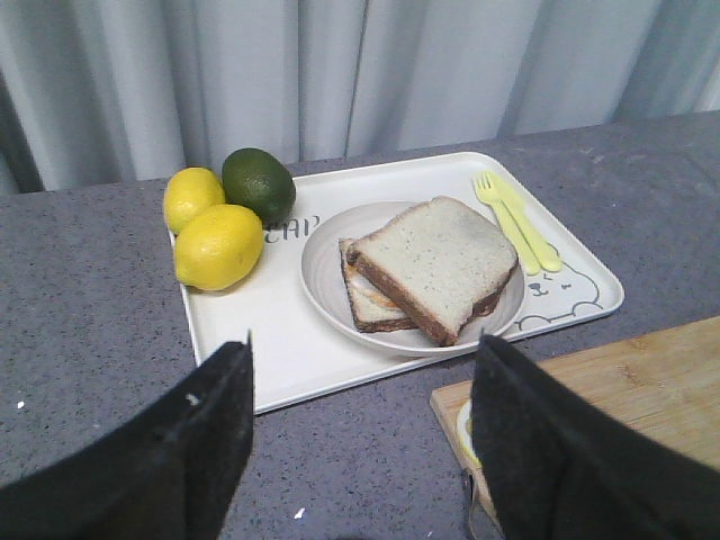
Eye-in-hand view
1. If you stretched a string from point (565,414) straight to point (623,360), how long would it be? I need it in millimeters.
398 millimeters
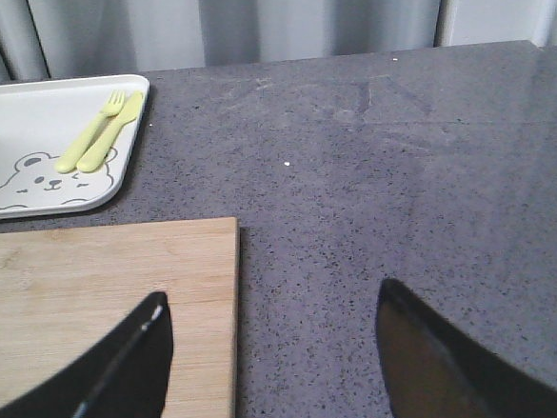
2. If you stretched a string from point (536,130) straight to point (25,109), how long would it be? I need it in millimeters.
587 millimeters
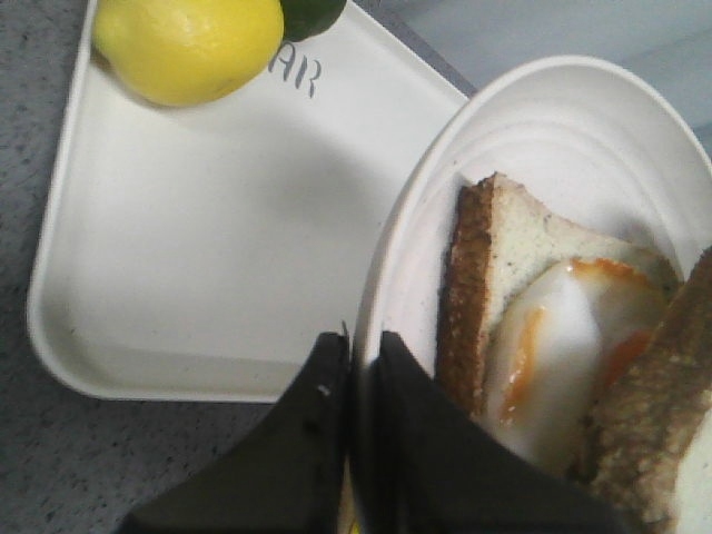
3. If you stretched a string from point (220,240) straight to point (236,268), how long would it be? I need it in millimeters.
16 millimeters
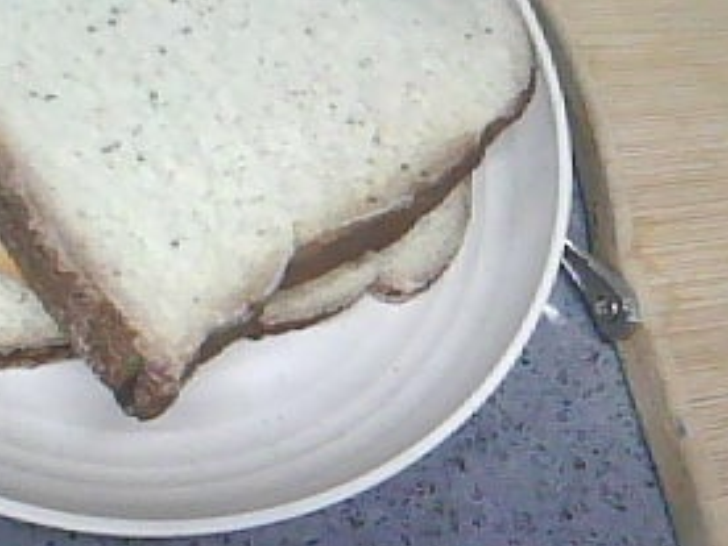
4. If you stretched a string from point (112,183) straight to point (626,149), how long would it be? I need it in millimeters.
146 millimeters
